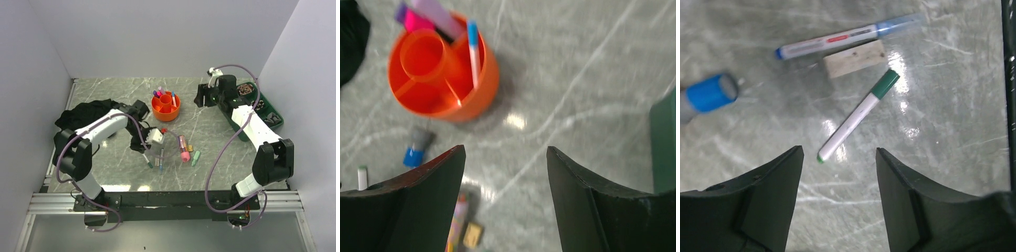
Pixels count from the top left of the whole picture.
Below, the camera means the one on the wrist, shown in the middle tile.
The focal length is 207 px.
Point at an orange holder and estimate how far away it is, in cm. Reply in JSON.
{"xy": [481, 89], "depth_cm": 27.5}
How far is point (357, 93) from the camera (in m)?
0.42
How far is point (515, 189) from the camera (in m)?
0.33
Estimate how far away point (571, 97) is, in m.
0.33
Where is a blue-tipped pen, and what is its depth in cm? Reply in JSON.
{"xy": [474, 52], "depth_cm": 27.5}
